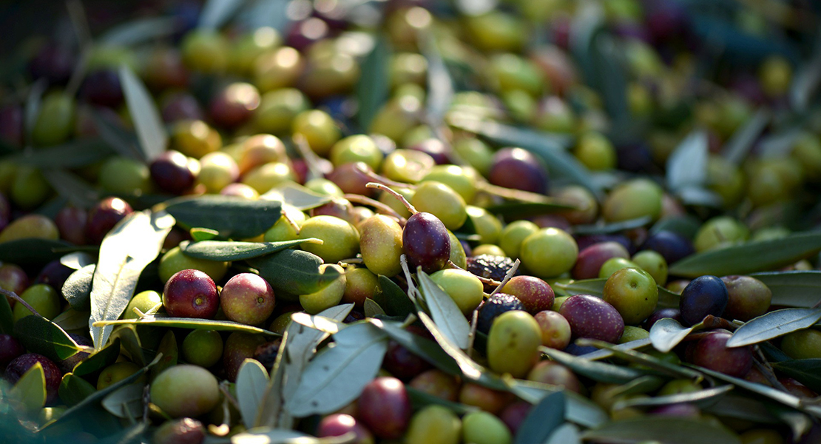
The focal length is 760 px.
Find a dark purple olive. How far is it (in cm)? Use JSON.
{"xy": [426, 242], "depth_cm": 24.5}
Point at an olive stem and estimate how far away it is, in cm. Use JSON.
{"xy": [375, 205], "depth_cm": 27.5}
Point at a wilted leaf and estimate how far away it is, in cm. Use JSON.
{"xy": [237, 249], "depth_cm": 25.7}
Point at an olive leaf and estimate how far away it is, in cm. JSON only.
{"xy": [187, 323], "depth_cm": 23.6}
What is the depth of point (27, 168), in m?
0.340
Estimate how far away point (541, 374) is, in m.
0.226
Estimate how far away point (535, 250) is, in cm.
27.8
